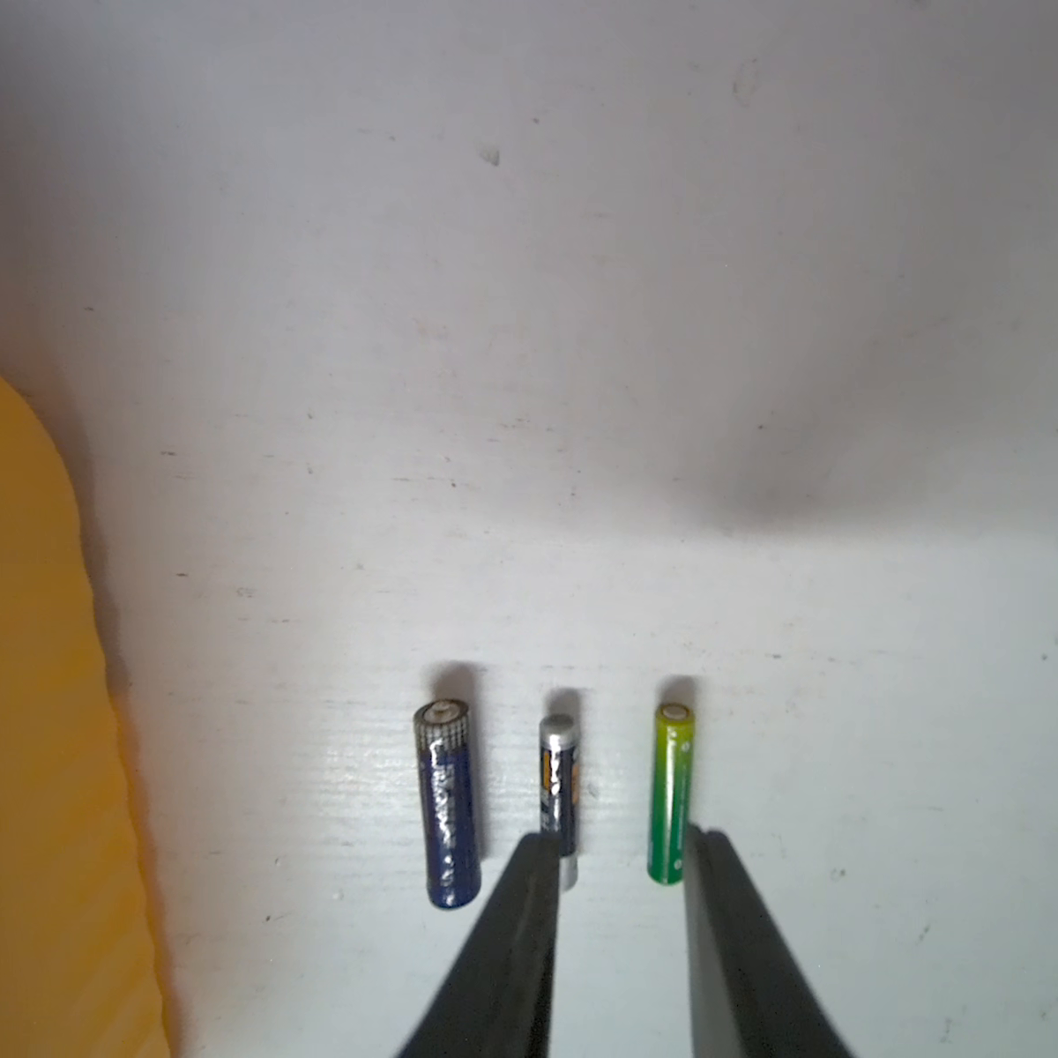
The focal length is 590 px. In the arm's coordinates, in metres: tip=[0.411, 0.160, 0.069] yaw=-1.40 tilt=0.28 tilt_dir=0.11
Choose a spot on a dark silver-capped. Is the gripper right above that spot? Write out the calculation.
Dark silver-capped: at (561, 778)
Spot straight below the gripper: (612, 699)
Error right in the picture ≈ -0.013 m
Error up in the picture ≈ -0.015 m
Picture right, in the arm's axes = (cos(yaw), sin(yaw)) = (cos(-1.40), sin(-1.40)) = (0.170, -0.985)
Picture up, in the arm's axes = (-sin(yaw), cos(yaw)) = (0.985, 0.170)
Move = error right · picture right + error up · picture up = -0.013 · (0.170, -0.985) + (-0.015) · (0.985, 0.170) = (-0.017, 0.010) m
Goal = tip + move = (0.411, 0.160) + (-0.017, 0.010) = (0.394, 0.170) m
Length of the move = √((-0.017)² + 0.010²) = 0.01972 m
Lined up (within 0.02 m)? 0.01972 < 0.02, so yes
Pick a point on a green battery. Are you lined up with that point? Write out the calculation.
Green battery: at (672, 787)
Spot straight below the gripper: (612, 699)
Error right in the picture ≈ 0.014 m
Error up in the picture ≈ -0.018 m
Picture right, in the arm's axes = (cos(yaw), sin(yaw)) = (cos(-1.40), sin(-1.40)) = (0.170, -0.985)
Picture up, in the arm's axes = (-sin(yaw), cos(yaw)) = (0.985, 0.170)
Move = error right · picture right + error up · picture up = 0.014 · (0.170, -0.985) + (-0.018) · (0.985, 0.170) = (-0.015, -0.017) m
Goal = tip + move = (0.411, 0.160) + (-0.015, -0.017) = (0.396, 0.143) m
Length of the move = √((-0.015)² + (-0.017)²) = 0.023 m
Lined up (within 0.02 m)? 0.023 ≥ 0.02, so no
